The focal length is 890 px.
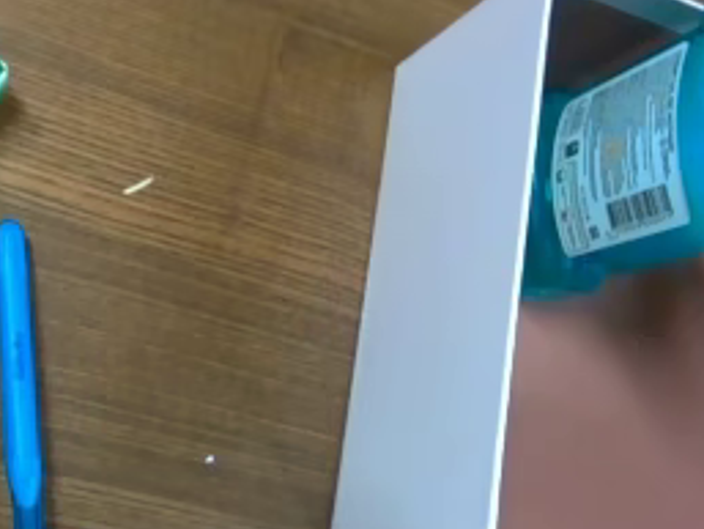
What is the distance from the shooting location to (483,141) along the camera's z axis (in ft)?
0.95

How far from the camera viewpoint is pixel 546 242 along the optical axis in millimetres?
344

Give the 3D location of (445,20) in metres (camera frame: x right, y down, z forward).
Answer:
(0.036, -0.099, 0.381)

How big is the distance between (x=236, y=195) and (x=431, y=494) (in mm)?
127

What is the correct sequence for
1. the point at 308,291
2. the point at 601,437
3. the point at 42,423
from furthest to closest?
1. the point at 601,437
2. the point at 308,291
3. the point at 42,423

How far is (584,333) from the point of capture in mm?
382

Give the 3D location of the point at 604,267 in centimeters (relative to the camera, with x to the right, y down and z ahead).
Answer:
(8.6, 0.1, 33.2)

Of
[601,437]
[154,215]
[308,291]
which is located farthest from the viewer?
[601,437]

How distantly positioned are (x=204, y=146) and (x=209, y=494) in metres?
0.12

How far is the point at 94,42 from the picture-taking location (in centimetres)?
31.0

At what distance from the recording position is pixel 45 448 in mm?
275

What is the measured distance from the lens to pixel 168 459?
0.962 feet

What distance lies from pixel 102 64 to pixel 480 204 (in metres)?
0.14

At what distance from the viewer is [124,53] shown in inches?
12.37

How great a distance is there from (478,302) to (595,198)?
7.5 cm

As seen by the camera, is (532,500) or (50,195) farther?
(532,500)

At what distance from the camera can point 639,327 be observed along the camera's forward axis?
0.40 m

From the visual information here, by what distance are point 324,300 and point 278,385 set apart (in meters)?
0.04

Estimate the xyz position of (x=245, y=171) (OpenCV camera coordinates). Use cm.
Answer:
(-4.0, -3.4, 32.7)

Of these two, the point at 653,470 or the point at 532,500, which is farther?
the point at 653,470

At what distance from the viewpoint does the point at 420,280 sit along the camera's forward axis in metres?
0.30

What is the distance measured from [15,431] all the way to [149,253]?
78 millimetres

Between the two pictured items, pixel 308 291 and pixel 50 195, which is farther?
pixel 308 291
